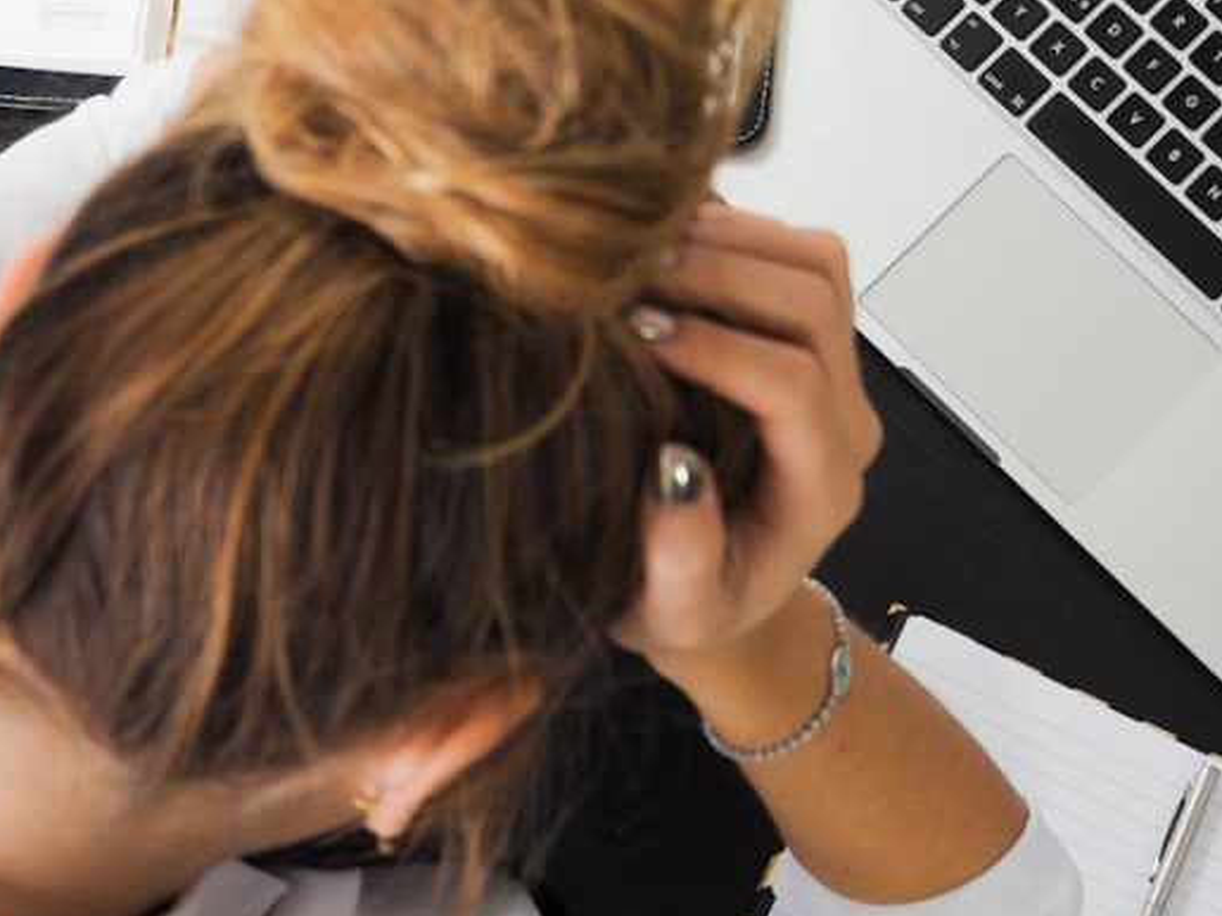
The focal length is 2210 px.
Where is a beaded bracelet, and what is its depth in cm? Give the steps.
Location: (824, 710)
Opposite edges: (750, 762), (848, 613)
Apparent size = sqrt((848 - 750)^2 + (762 - 613)^2) = 178 px
True size: about 5.4 cm
Distance = focal length * true size / apparent size = 2210 * 5.4 / 178 = 67.0 cm
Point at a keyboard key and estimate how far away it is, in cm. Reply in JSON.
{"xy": [1137, 198], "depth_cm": 80.5}
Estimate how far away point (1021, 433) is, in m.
0.791
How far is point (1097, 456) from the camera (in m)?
0.789
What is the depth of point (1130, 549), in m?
0.785
